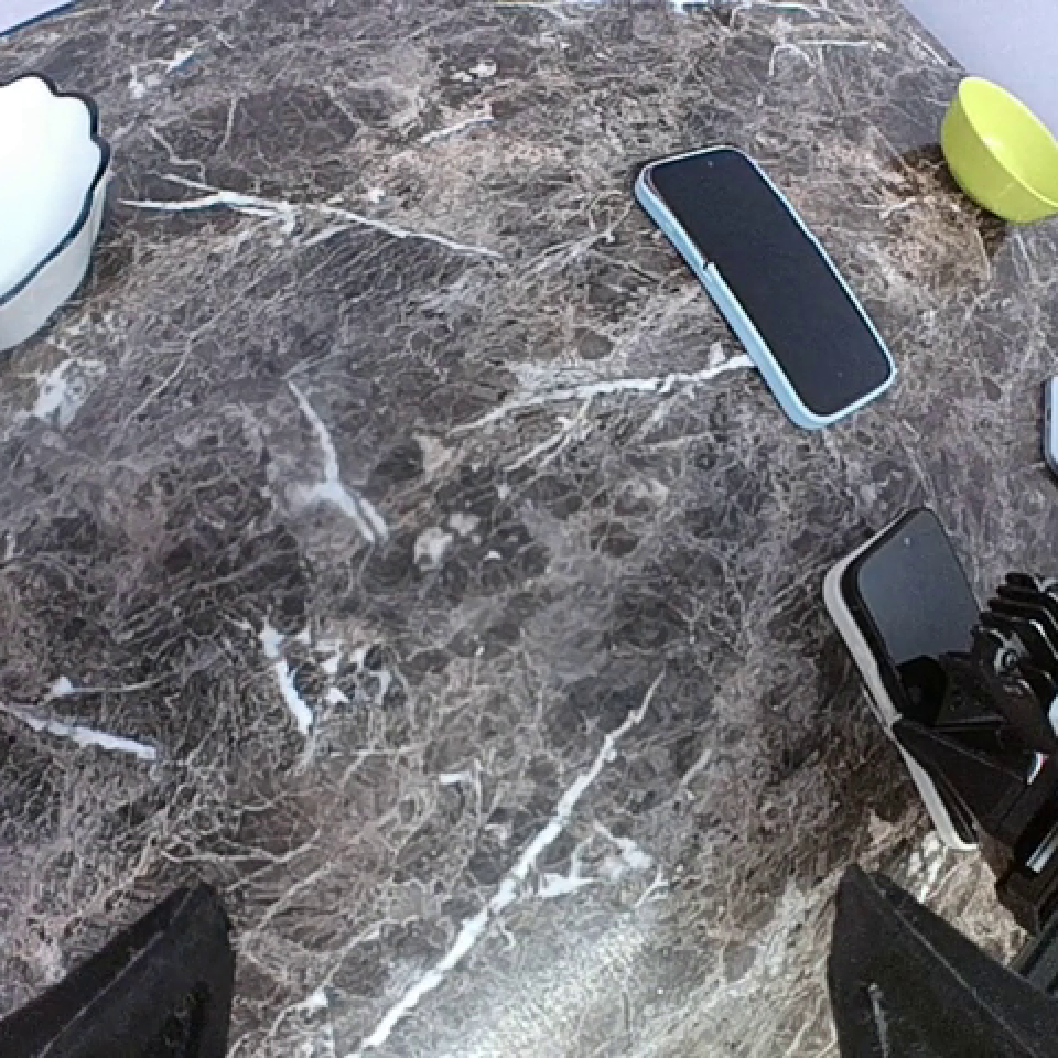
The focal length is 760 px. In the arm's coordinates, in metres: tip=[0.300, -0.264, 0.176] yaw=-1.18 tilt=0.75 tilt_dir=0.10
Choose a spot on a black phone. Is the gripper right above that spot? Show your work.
Black phone: pixel (902, 605)
Spot straight below the gripper: (408, 827)
Offset right in the image ≈ 0.202 m
Offset up in the image ≈ 0.078 m
Image right, in the arm's axes = (cos(yaw), sin(yaw)) = (cos(-1.18), sin(-1.18)) = (0.381, -0.925)
Image up, in the arm's axes = (-sin(yaw), cos(yaw)) = (0.925, 0.381)
Move = offset right × image right + offset up × image up = 0.202 × (0.381, -0.925) + 0.078 × (0.925, 0.381) = (0.149, -0.157) m
New position = tip + move = (0.300, -0.264) + (0.149, -0.157) = (0.449, -0.421) m
Distance to move = √(0.149² + (-0.157)²) = 0.216 m
Lined up (within 0.02 m)? 0.216 ≥ 0.02, so no
